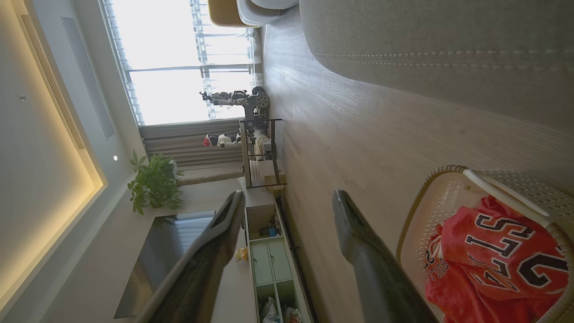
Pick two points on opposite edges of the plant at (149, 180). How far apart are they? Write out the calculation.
Real span ≈ 74.6 cm
Edge pixels: (127, 184), (174, 176)
Apparent span = sqrt((174 - 127)^2 + (184 - 176)^2) = 48 px
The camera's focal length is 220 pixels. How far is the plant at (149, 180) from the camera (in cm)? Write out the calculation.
Distance from the camera = focal length * real span / apparent span = 220 * 74.6 / 48 = 341.9 cm
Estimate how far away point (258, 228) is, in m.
2.640
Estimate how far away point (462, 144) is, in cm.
48.7
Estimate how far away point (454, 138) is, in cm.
50.2
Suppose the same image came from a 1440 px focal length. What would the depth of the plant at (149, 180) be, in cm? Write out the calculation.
Distance from the camera = focal length * real span / apparent span = 1440 * 74.6 / 48 = 2238.0 cm
